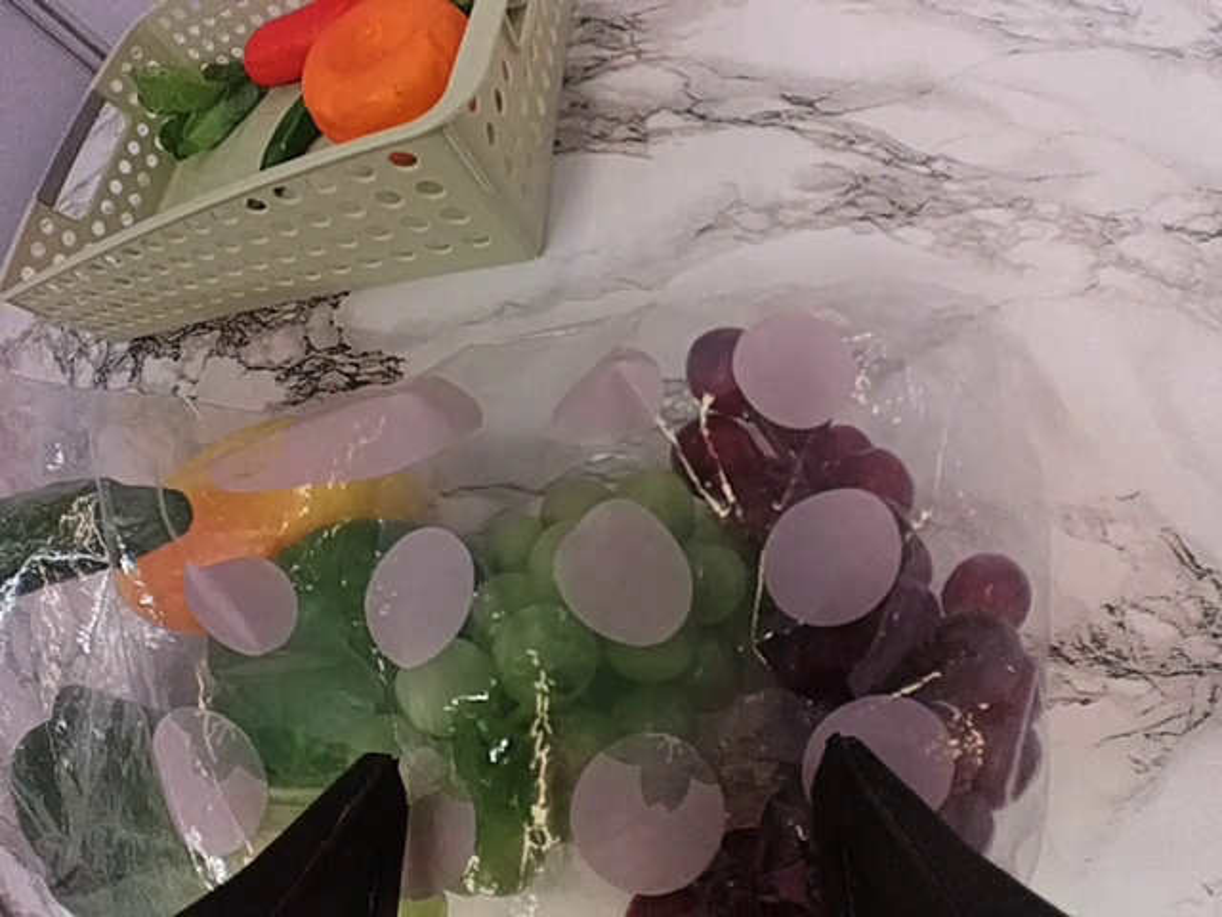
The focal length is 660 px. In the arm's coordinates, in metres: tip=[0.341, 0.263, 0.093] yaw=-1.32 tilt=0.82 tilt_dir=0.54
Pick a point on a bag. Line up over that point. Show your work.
Bag: at (774, 597)
Spot straight below the gripper: (615, 780)
Error right in the picture ~ 0.025 m
Error up in the picture ~ 0.031 m
Picture right, in the arm's axes = (cos(yaw), sin(yaw)) = (cos(-1.32), sin(-1.32)) = (0.248, -0.969)
Picture up, in the arm's axes = (-sin(yaw), cos(yaw)) = (0.969, 0.248)
Move = error right * picture right + error up * picture up = 0.025 * (0.248, -0.969) + 0.031 * (0.969, 0.248) = (0.036, -0.017) m
Target = tip + move = (0.341, 0.263) + (0.036, -0.017) = (0.377, 0.246) m
Length of the move = sqrt(0.036**2 + (-0.017)**2) = 0.040 m
Lined up before moving (within 0.02 m)? 0.040 >= 0.02, so no
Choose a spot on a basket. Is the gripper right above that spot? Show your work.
Basket: at (434, 195)
Spot straight below the gripper: (615, 780)
Error right in the picture ~ -0.061 m
Error up in the picture ~ 0.149 m
Picture right, in the arm's axes = (cos(yaw), sin(yaw)) = (cos(-1.32), sin(-1.32)) = (0.248, -0.969)
Picture up, in the arm's axes = (-sin(yaw), cos(yaw)) = (0.969, 0.248)
Move = error right * picture right + error up * picture up = -0.061 * (0.248, -0.969) + 0.149 * (0.969, 0.248) = (0.129, 0.096) m
Target = tip + move = (0.341, 0.263) + (0.129, 0.096) = (0.470, 0.359) m
Length of the move = sqrt(0.129**2 + 0.096**2) = 0.161 m
Lined up (within 0.02 m)? 0.161 >= 0.02, so no
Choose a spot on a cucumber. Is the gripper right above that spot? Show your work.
Cucumber: at (294, 132)
Spot straight below the gripper: (615, 780)
Error right in the picture ~ -0.174 m
Error up in the picture ~ 0.253 m
Picture right, in the arm's axes = (cos(yaw), sin(yaw)) = (cos(-1.32), sin(-1.32)) = (0.248, -0.969)
Picture up, in the arm's axes = (-sin(yaw), cos(yaw)) = (0.969, 0.248)
Move = error right * picture right + error up * picture up = -0.174 * (0.248, -0.969) + 0.253 * (0.969, 0.248) = (0.202, 0.231) m
Target = tip + move = (0.341, 0.263) + (0.202, 0.231) = (0.543, 0.494) m
Length of the move = sqrt(0.202**2 + 0.231**2) = 0.307 m
Lined up (within 0.02 m)? 0.307 >= 0.02, so no
